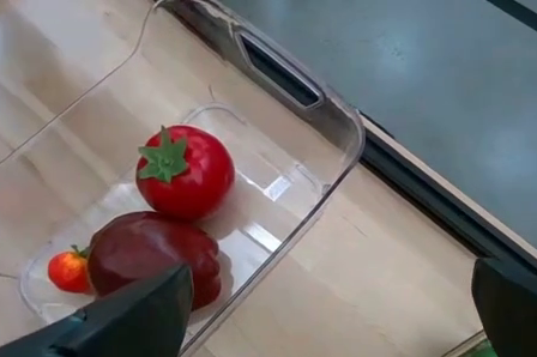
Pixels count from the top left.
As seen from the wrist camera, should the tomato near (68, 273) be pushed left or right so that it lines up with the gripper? right
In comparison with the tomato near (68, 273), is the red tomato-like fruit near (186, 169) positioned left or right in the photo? right
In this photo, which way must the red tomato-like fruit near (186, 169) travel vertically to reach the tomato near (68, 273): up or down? down
